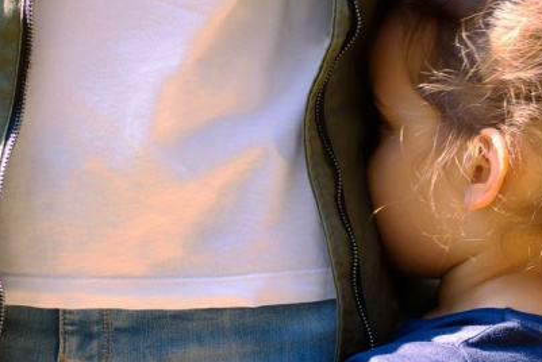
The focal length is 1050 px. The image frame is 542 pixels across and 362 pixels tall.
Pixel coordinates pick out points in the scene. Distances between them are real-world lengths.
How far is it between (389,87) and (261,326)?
452 mm

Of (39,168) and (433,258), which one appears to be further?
(433,258)

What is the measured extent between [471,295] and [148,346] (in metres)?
0.52

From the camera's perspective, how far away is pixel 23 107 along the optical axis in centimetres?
142

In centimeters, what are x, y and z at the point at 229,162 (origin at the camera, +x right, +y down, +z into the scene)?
(-6, -3, 149)

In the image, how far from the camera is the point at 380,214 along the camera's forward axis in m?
1.69

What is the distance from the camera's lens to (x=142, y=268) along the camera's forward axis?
148 cm

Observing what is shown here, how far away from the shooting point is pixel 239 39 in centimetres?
154

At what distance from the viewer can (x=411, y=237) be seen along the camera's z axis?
1688 millimetres

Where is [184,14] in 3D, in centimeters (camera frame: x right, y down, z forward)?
(-12, -23, 146)

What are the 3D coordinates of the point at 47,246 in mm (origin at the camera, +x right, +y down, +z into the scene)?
(-304, 90, 1449)

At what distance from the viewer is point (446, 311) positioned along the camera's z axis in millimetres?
1676

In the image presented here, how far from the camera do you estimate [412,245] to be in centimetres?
169

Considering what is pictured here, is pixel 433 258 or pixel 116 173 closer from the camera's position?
pixel 116 173

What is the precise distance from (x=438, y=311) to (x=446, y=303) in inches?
0.7

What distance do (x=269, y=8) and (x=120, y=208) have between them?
384mm

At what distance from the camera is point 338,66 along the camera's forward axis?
62.3 inches

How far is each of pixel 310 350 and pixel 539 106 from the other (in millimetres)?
497

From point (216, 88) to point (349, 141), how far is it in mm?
244

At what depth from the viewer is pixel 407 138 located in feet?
5.46
